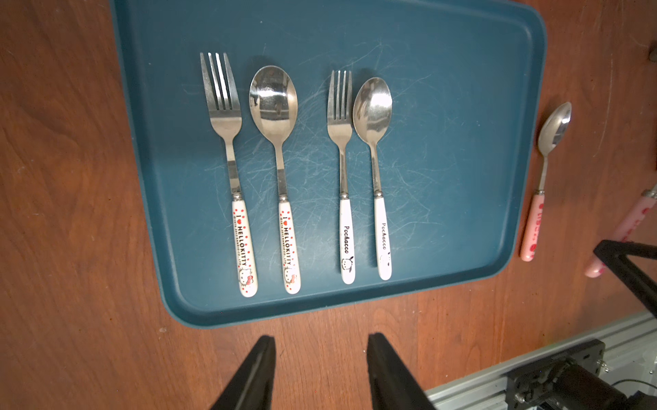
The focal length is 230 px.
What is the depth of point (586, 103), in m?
0.281
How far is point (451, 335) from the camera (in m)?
0.303
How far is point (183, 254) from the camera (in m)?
0.193
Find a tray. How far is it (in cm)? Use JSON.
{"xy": [462, 142], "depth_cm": 24.3}
